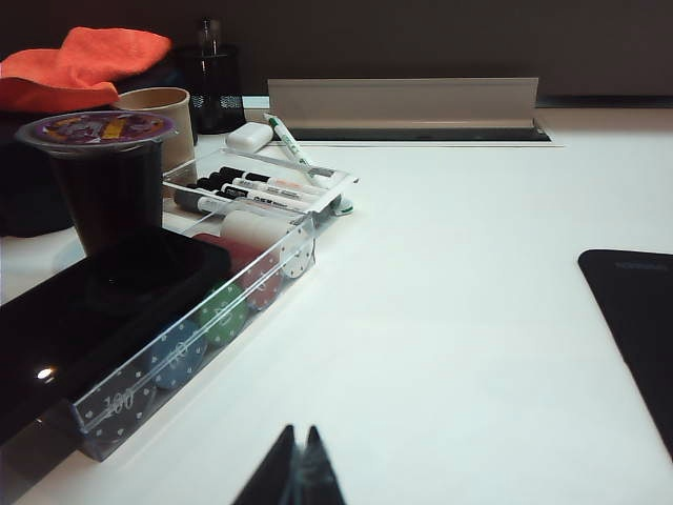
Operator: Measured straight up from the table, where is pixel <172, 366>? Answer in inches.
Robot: 0.8 inches.
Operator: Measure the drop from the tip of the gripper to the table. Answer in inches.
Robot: 5.2 inches.
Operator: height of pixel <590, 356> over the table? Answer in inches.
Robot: 0.0 inches.
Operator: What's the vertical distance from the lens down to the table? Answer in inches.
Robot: 8.5 inches.
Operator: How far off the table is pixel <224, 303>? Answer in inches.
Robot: 1.2 inches.
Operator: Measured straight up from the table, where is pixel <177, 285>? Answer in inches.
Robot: 2.2 inches.
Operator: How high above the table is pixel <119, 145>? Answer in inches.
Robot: 4.5 inches.
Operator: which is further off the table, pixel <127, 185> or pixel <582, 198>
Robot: Pixel <127, 185>.
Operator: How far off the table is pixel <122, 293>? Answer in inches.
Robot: 2.2 inches.
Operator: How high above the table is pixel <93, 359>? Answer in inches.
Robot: 2.1 inches.
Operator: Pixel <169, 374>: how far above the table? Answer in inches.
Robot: 0.6 inches.
